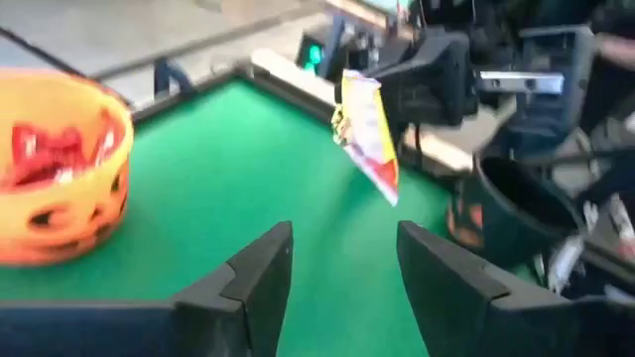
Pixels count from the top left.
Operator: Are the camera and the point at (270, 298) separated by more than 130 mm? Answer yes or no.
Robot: no
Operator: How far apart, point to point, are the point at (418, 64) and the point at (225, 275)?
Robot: ~184 mm
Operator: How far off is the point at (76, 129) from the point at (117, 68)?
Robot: ~2135 mm
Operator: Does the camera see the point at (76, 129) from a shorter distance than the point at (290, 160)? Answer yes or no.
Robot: yes
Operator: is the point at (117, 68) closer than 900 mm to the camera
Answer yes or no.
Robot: no
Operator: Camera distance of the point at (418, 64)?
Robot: ~203 mm
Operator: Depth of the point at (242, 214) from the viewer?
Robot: ~459 mm
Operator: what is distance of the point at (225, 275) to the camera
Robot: ~67 mm
